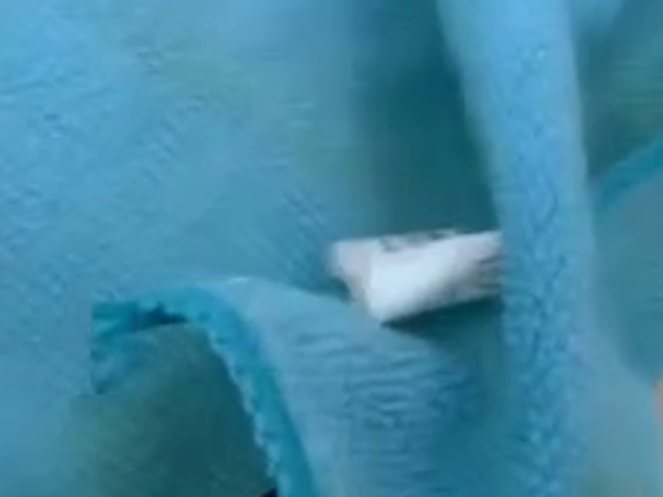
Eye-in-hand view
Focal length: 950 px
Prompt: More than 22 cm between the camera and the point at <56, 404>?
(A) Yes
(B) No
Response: (B) No

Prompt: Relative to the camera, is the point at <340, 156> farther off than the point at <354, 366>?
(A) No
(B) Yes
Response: (B) Yes

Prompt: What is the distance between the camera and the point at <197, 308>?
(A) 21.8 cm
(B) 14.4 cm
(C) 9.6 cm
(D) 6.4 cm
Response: (C) 9.6 cm

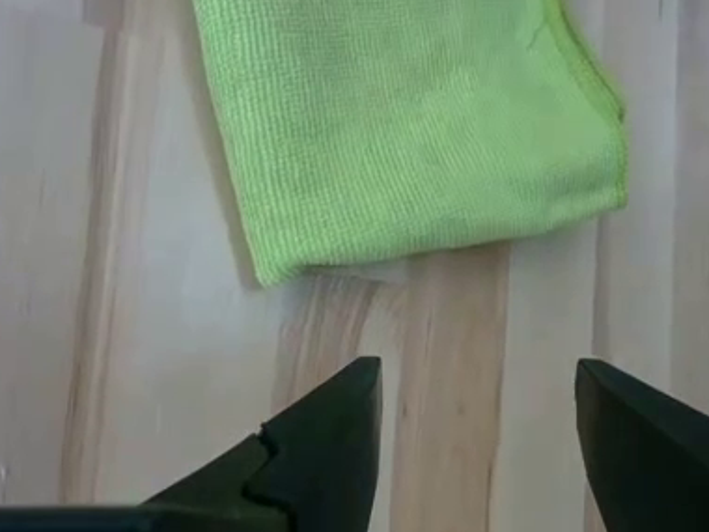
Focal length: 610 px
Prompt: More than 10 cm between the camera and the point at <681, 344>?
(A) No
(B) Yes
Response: (B) Yes

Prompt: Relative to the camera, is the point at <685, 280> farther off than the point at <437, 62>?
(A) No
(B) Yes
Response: (B) Yes

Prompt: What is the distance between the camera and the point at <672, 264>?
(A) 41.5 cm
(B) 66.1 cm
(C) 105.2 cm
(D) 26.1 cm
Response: (D) 26.1 cm

